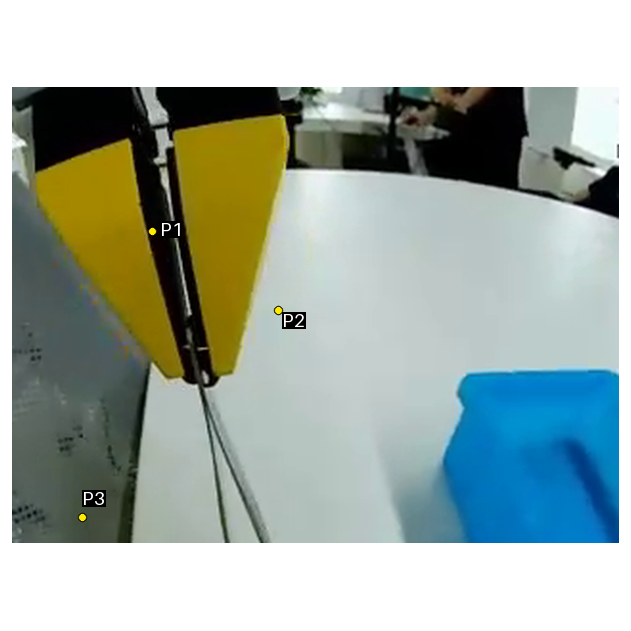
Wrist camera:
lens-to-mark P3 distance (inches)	6.2
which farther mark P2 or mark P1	mark P2
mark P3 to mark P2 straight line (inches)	7.9
